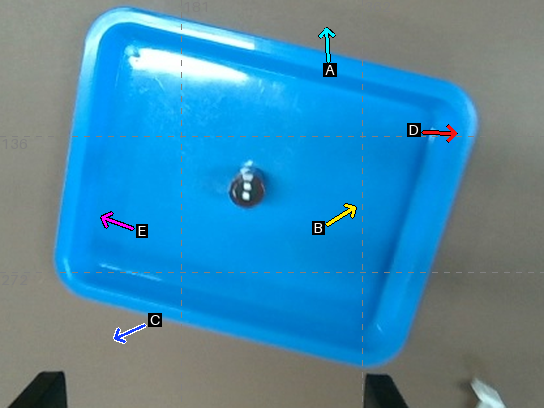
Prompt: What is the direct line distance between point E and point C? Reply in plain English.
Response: Around 0.128 m.

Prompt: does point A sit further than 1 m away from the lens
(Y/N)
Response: N.

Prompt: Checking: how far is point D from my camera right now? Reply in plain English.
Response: 0.431 m, roughly.

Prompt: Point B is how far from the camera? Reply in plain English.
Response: 0.469 m from the camera.

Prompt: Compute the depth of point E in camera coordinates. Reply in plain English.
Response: 0.477 m from the camera.

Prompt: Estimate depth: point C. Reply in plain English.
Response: 0.505 m, roughly.

